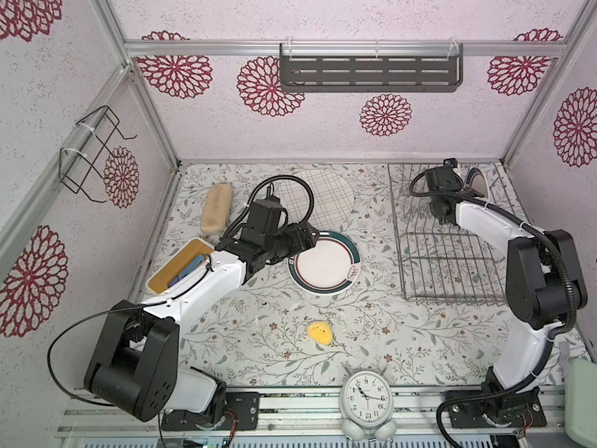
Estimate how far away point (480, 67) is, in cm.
102.0
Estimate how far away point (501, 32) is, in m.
0.93
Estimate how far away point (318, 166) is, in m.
1.23
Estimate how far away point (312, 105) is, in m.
1.11
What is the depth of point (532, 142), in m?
1.17
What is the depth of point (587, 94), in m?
0.91
